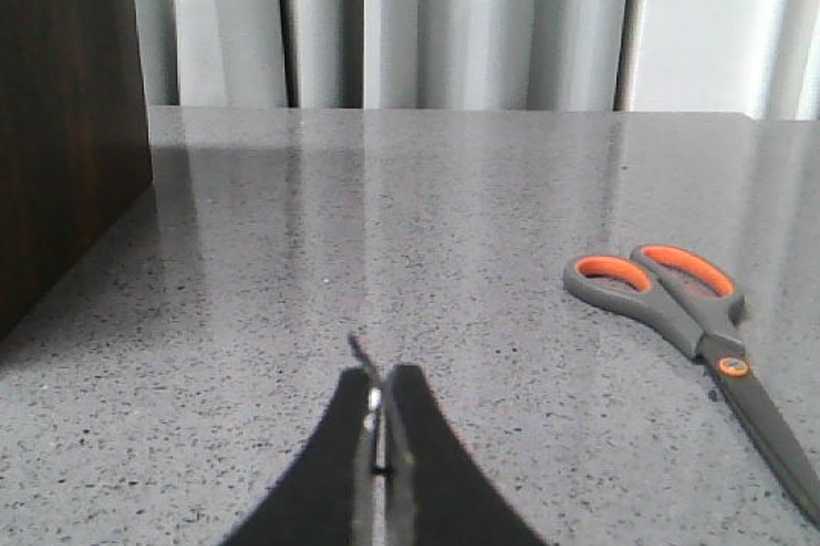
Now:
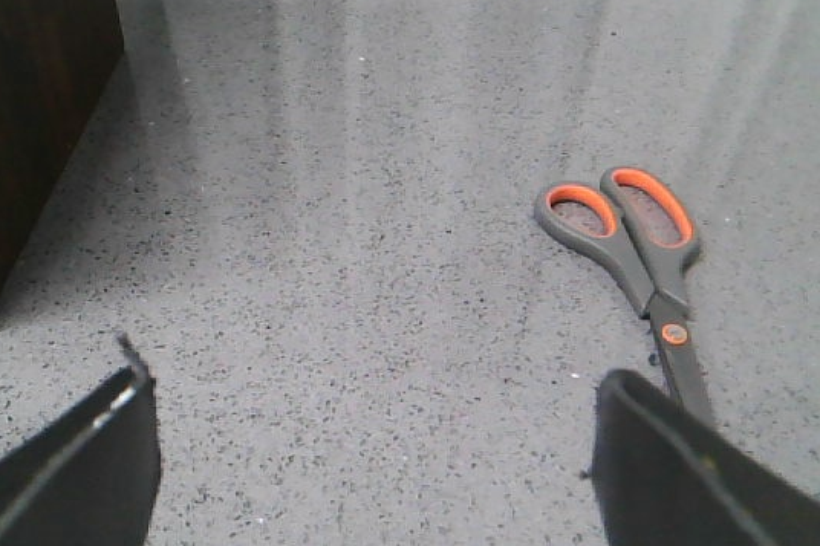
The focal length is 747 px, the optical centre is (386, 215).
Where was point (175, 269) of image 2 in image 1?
[183, 329]
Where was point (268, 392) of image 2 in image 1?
[278, 424]
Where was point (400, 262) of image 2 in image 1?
[423, 321]
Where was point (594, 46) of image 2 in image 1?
[607, 175]
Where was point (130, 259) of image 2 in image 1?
[137, 321]
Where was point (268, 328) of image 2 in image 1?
[280, 372]
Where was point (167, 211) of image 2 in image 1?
[180, 287]
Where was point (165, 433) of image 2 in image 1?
[158, 459]
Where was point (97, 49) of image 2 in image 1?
[126, 164]
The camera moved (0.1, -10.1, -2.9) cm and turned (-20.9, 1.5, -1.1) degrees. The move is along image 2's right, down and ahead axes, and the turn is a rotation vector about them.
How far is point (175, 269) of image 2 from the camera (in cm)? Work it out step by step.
Match in image 1: (183, 329)
Lens distortion: small
Without the rotation = (183, 329) rotated by (20.9, -1.5, 1.1) degrees = (159, 49)
Shift in y = 49 − 269 = -220 px
Pixels from centre = 49 − 215 = -166 px
Depth = (focal length × move down − pixels from centre × move ahead) ÷ shift = (747 × (-10.1) − (-166) × (-2.9)) ÷ (-220) = (-7544.7 − 481.4) ÷ (-220) = -8026.1 ÷ (-220) = 36.5 cm
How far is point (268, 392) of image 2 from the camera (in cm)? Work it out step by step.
Match in image 1: (278, 424)
Lens distortion: small
Without the rotation = (278, 424) rotated by (20.9, -1.5, 1.1) degrees = (260, 144)
Shift in y = 144 − 392 = -248 px
Pixels from centre = 144 − 215 = -71 px
Depth = (focal length × move down − pixels from centre × move ahead) ÷ shift = (747 × (-10.1) − (-71) × (-2.9)) ÷ (-248) = (-7544.7 − 205.9) ÷ (-248) = -7750.6 ÷ (-248) = 31.3 cm
